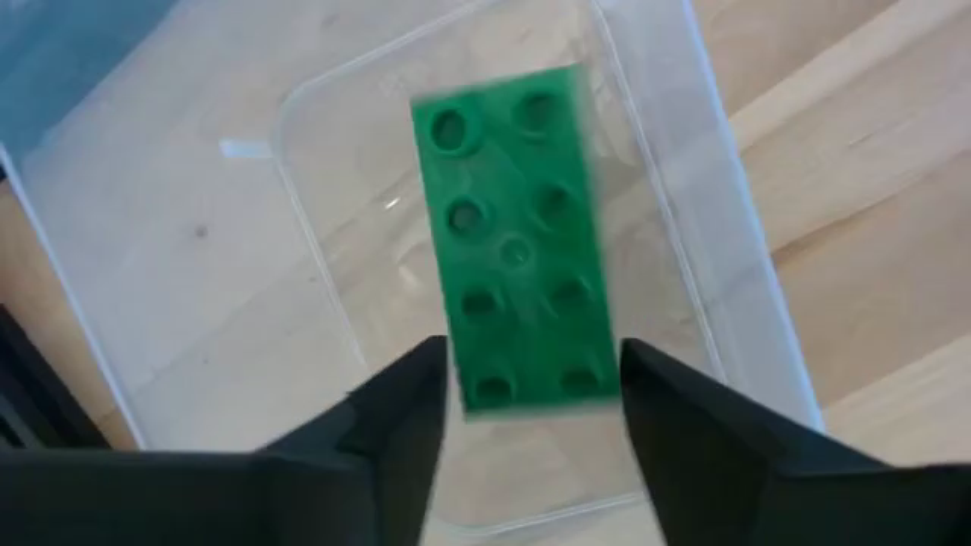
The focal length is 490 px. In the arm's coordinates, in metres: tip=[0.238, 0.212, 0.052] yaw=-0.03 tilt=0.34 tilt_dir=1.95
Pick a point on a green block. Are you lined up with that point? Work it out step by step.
Green block: at (518, 235)
Where the gripper would land: (535, 363)
Error right in the image ≈ -0.002 m
Error up in the image ≈ 0.028 m
Image right, in the arm's axes = (cos(yaw), sin(yaw)) = (cos(-0.03), sin(-0.03)) = (1.000, -0.030)
Image up, in the arm's axes = (-sin(yaw), cos(yaw)) = (0.030, 1.000)
Move = error right × image right + error up × image up = -0.002 × (1.000, -0.030) + 0.028 × (0.030, 1.000) = (-0.001, 0.028) m
Goal = tip + move = (0.238, 0.212) + (-0.001, 0.028) = (0.237, 0.240) m
Distance to move = √((-0.001)² + 0.028²) = 0.028 m
Lined up (within 0.02 m)? 0.028 ≥ 0.02, so no
